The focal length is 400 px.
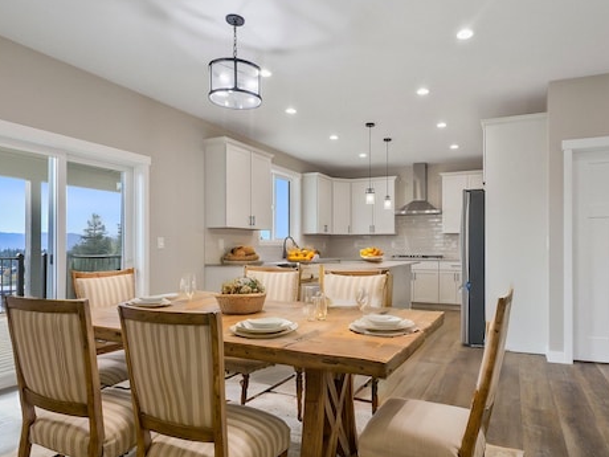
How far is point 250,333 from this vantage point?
1636mm

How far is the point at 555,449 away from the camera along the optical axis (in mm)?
1982

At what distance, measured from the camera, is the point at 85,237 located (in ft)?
13.0

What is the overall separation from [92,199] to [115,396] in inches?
107

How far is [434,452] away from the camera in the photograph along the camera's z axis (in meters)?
1.28

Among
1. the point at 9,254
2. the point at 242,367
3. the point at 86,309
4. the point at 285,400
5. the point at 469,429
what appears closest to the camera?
the point at 469,429

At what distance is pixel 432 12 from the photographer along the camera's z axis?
8.28ft

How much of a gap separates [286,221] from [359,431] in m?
4.85

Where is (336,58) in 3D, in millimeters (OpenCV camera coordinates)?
(277, -1355, 3234)

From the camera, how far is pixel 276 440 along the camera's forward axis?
1.48 meters

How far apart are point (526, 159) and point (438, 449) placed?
137 inches

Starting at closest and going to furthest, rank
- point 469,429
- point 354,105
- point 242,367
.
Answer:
1. point 469,429
2. point 242,367
3. point 354,105

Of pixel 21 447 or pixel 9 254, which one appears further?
pixel 9 254

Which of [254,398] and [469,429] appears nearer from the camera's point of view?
[469,429]

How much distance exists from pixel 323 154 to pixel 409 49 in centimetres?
367

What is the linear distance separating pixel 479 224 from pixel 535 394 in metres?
1.99

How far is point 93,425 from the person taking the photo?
5.02 ft

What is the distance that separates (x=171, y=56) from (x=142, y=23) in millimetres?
479

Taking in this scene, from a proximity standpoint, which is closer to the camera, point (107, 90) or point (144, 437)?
point (144, 437)

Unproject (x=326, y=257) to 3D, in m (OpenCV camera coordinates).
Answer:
(0.46, 0.58, 7.84)

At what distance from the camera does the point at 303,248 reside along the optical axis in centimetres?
709

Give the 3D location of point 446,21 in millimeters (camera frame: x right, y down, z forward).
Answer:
(958, -1377, 2613)

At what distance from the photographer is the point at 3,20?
2.98 meters
